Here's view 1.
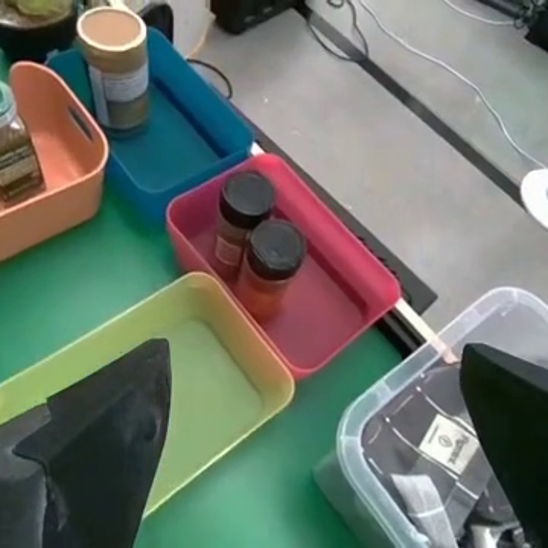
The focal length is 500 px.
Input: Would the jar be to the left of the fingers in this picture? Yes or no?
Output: yes
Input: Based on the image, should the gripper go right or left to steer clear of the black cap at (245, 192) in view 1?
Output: right
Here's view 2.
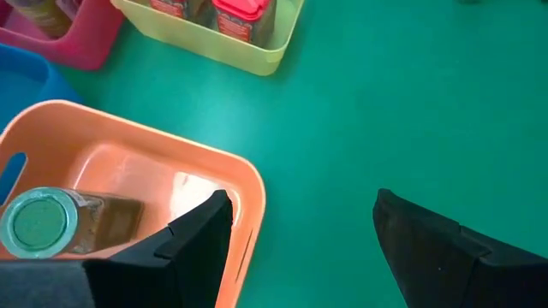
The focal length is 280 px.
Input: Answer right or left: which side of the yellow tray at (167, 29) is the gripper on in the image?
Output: right
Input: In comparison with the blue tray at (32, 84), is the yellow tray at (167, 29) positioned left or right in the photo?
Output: right
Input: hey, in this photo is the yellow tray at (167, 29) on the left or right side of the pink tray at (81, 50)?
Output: right
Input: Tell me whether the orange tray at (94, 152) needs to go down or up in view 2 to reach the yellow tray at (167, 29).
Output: up
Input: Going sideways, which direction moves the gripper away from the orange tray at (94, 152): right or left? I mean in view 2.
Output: right
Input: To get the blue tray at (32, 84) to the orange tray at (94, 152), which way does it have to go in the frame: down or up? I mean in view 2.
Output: down
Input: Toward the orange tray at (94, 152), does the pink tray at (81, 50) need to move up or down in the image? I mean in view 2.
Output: down
